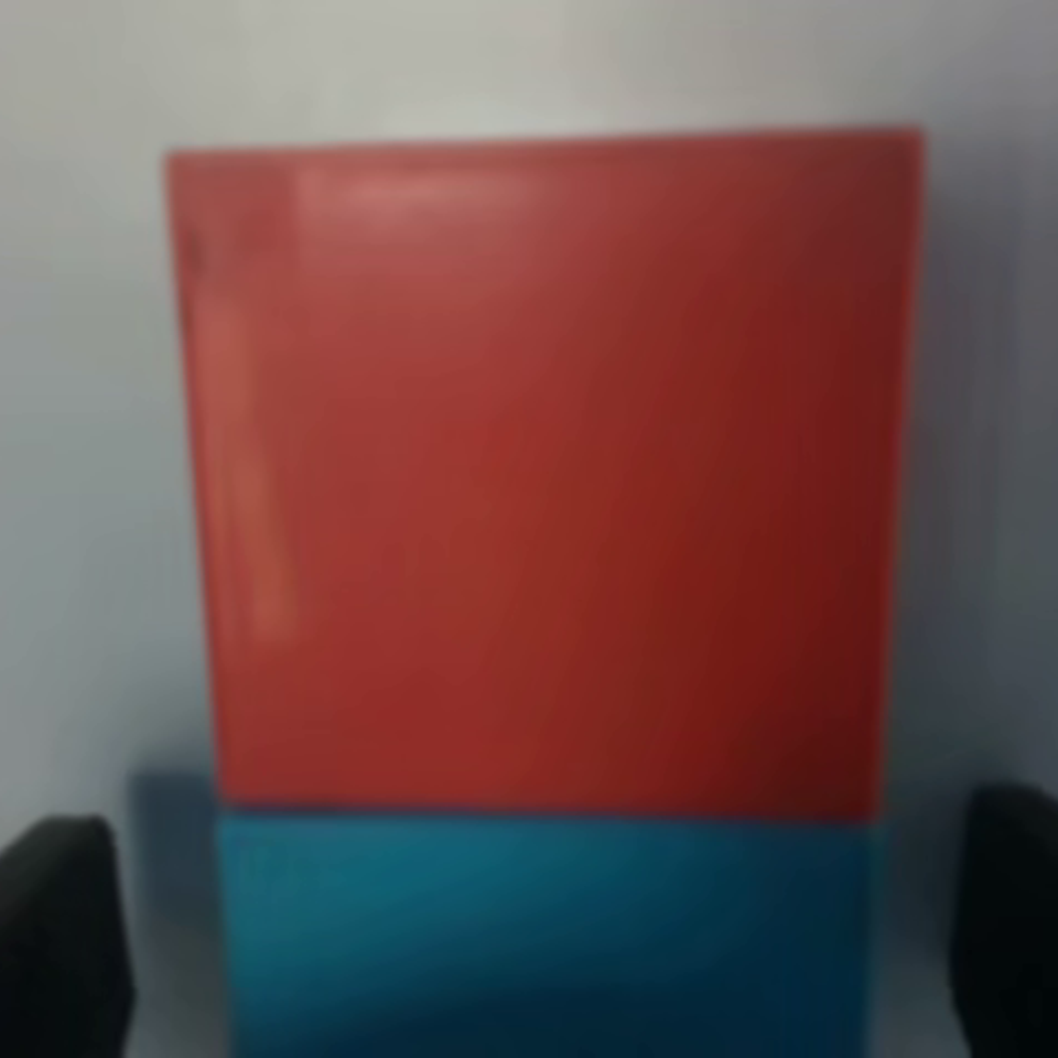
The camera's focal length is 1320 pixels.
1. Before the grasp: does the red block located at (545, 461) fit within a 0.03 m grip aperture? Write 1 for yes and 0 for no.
0
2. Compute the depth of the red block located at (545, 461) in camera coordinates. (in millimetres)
86 mm.
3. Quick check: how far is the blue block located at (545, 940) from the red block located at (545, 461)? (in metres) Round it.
0.04 m.
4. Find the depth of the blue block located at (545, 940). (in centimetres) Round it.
10 cm.
